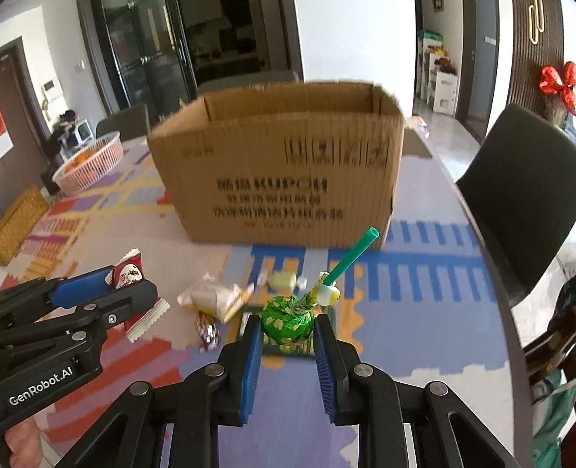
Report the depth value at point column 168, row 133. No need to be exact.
0.19 m
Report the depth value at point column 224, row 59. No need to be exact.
2.80 m
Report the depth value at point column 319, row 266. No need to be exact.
0.26 m
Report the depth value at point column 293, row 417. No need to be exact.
0.16 m
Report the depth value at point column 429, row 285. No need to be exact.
0.22 m
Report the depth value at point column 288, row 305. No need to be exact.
0.11 m
